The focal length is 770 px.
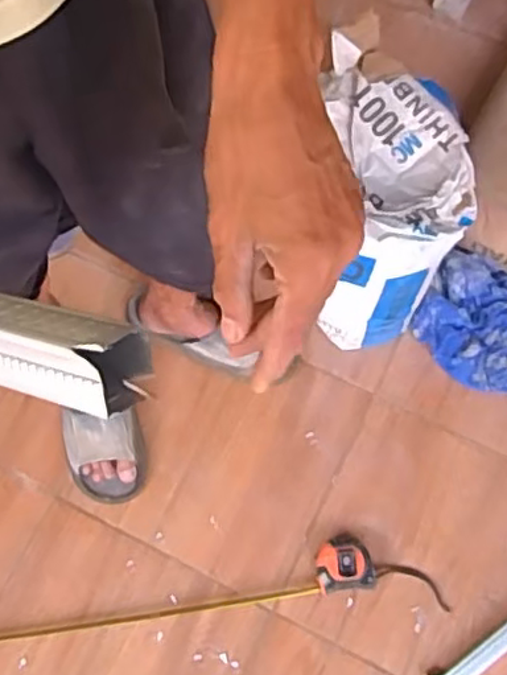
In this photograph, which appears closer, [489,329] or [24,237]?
[24,237]

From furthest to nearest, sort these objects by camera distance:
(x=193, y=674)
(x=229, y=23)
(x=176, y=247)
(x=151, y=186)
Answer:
(x=193, y=674) → (x=176, y=247) → (x=151, y=186) → (x=229, y=23)

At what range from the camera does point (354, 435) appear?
1325 millimetres

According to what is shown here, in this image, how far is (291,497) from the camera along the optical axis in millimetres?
1286

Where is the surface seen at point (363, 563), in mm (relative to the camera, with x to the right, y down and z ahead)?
(171, 352, 1201)

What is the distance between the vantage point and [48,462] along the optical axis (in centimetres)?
127.7

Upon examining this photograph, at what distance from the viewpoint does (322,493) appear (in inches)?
50.73

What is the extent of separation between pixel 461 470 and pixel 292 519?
0.296 metres

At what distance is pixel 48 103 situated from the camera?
0.519 meters

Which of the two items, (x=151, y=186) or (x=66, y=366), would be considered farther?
(x=151, y=186)

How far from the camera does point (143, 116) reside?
0.594 m

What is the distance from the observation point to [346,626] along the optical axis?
3.942 ft

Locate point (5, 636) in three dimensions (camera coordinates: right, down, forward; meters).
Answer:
(-0.392, 0.472, 1.195)

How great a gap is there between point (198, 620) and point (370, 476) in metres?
0.365

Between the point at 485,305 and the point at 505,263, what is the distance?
9.2 centimetres

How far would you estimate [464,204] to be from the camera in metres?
1.165

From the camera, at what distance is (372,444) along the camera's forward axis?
131.8cm

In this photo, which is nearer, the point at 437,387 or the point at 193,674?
the point at 193,674

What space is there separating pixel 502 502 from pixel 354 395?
29.8 cm

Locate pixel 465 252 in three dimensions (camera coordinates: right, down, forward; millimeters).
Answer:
(373, -148, 1387)

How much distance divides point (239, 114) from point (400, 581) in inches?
40.14

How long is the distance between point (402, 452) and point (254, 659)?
0.414 meters

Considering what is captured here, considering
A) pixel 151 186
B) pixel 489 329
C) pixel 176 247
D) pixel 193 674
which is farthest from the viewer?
pixel 489 329
